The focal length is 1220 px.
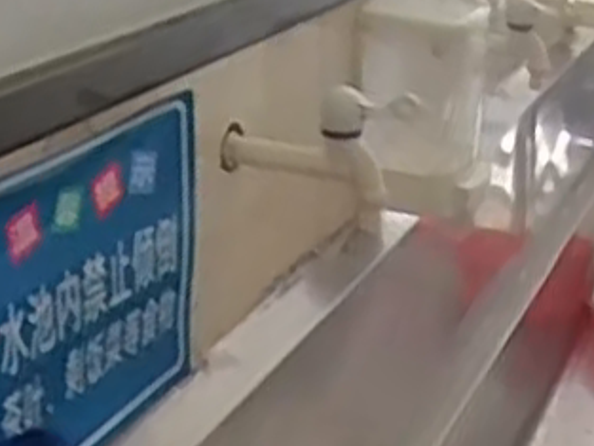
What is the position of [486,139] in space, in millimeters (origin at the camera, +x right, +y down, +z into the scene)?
(272, -120, 1756)

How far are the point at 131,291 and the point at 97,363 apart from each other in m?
0.050

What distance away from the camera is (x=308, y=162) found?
0.855 metres

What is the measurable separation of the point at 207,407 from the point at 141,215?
0.676 ft

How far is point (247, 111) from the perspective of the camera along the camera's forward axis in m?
1.094

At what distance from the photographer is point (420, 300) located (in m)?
1.721

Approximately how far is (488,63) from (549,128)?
5.244 ft

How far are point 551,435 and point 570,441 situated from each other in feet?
0.097

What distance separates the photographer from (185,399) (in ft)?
2.924

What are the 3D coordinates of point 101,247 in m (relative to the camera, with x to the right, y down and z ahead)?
(-0.114, 0.014, 0.713)

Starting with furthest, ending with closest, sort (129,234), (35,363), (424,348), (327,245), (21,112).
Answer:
1. (424,348)
2. (327,245)
3. (21,112)
4. (129,234)
5. (35,363)

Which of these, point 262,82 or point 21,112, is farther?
point 262,82

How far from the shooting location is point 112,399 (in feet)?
2.487

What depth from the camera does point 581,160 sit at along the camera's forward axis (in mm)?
2581

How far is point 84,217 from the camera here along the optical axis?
694 millimetres

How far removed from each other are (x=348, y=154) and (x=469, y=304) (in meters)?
0.974

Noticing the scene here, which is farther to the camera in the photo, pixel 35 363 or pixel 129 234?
pixel 129 234

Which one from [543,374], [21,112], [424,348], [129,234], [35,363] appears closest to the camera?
[35,363]

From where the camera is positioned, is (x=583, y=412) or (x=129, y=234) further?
(x=583, y=412)

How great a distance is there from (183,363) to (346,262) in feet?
0.888

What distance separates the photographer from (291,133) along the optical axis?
1.130 meters

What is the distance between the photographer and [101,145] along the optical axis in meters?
0.695

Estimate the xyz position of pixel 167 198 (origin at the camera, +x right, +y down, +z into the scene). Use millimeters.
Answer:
(-81, -16, 769)
